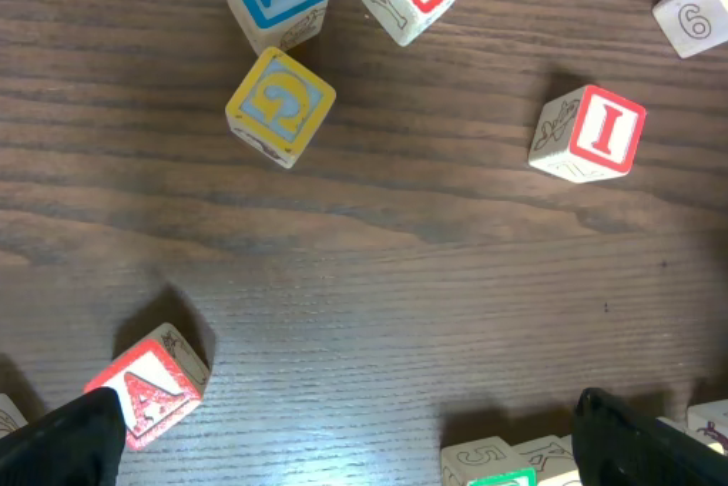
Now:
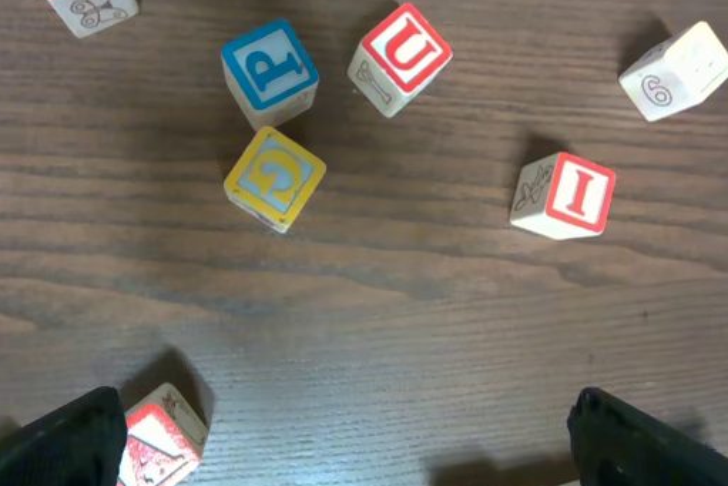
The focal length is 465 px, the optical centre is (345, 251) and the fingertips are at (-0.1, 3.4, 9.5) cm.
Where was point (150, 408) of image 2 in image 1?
[149, 345]
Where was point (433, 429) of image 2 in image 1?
[441, 375]
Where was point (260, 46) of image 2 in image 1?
out of view
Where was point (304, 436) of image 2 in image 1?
[308, 380]
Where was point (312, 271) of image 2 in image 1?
[319, 209]
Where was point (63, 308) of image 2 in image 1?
[57, 243]
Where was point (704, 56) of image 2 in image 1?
out of view
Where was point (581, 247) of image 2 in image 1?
[602, 192]
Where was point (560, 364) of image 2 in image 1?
[574, 313]
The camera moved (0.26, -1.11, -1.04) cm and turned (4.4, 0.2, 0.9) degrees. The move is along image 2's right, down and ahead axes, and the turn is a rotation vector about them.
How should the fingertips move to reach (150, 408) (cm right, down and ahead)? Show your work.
Same point in image 1: (149, 345)
Lens distortion: small
Without the rotation = (149, 345) rotated by (-4.4, -0.2, -0.9) degrees = (145, 386)
Parallax in y = 386 − 408 = -22 px
Pixels from centre = 386 − 251 = 135 px
Depth = (focal length × move down − pixels from centre × move ahead) / parallax = (465 × (-1.11) − 135 × (-1.04)) / (-22) = (-516.15 − (-140.4)) / (-22) = -375.75 / (-22) = 17.1 cm
Right of the camera = (x − centre x) × depth / focal length = (150 − 345) × 17.1 / 465 = -7.2 cm
Down from the camera = (y − centre y) × depth / focal length = (408 − 251) × 17.1 / 465 = 5.8 cm
From the fingertips = (right, down, depth) − fingertips = (-7.2, 5.8, 17.1) − (-0.1, 3.4, 9.5) = (-7.1, 2.4, 7.6) cm
If I closed now, would that point be between the fingertips? no
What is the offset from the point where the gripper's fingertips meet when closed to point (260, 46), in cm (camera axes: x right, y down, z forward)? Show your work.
Same point in image 1: out of view, so can't triangulate
Depth ≈ 18.2 cm
Right of the camera = (x − centre x) × depth / focal length = (260 − 345) × 18.2 / 465 = -3.3 cm
Down from the camera = (y − centre y) × depth / focal length = (46 − 251) × 18.2 / 465 = -8.0 cm
From the fingertips = (right, down, depth) − fingertips = (-3.3, -8.0, 18.2) − (-0.1, 3.4, 9.5) = (-3.2, -11.4, 8.7) cm
If I closed now, would that point be between the fingertips? no
